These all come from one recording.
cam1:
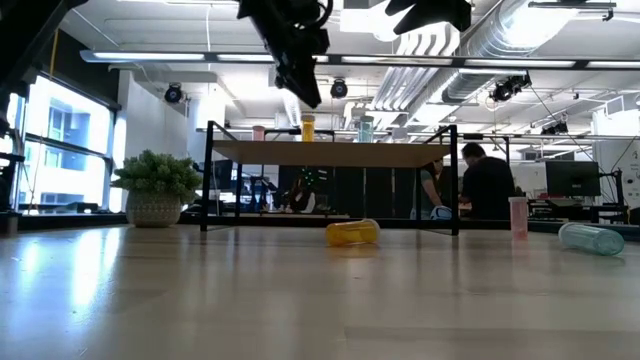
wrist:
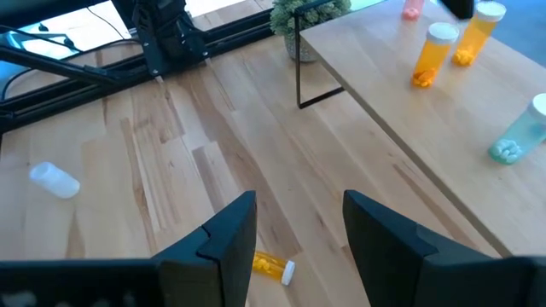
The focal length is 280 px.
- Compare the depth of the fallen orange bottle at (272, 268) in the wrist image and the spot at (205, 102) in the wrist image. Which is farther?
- The spot at (205, 102) in the wrist image.
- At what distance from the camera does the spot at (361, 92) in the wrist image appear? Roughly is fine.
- 30 centimetres.
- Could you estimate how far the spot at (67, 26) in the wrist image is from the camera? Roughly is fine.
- 73 centimetres.
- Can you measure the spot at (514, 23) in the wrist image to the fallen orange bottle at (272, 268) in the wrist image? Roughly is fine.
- 162 centimetres.
